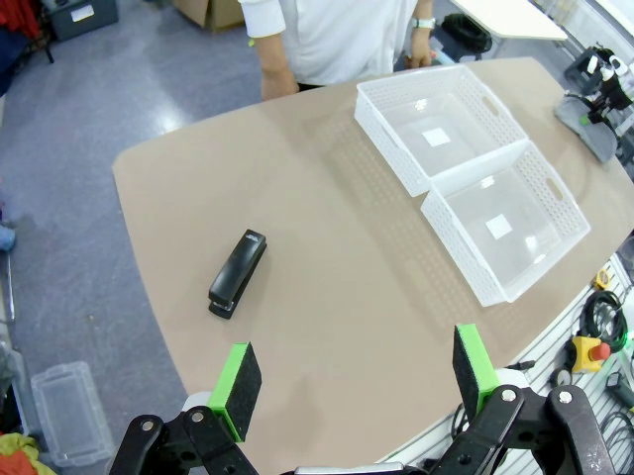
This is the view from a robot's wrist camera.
Please report the distance between the lens and point (156, 412).
A: 115.1 cm B: 65.0 cm
Answer: A: 115.1 cm
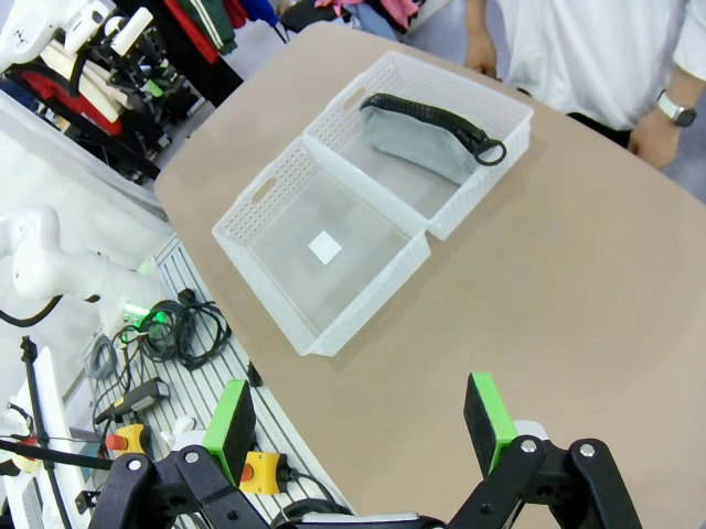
Please report the distance between the lens and point (119, 337).
A: 86.2 cm B: 278.5 cm C: 154.9 cm D: 48.0 cm
Answer: A: 86.2 cm
